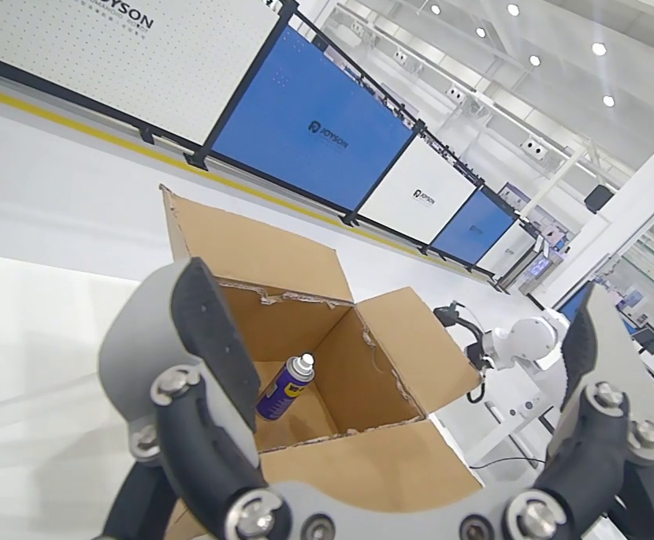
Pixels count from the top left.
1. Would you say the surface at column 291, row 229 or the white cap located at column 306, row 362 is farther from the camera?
surface at column 291, row 229
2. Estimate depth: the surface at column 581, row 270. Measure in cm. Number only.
667
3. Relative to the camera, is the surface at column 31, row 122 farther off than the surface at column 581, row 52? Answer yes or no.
No.
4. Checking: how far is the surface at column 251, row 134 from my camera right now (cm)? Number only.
274
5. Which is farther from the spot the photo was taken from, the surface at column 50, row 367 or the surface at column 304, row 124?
surface at column 304, row 124
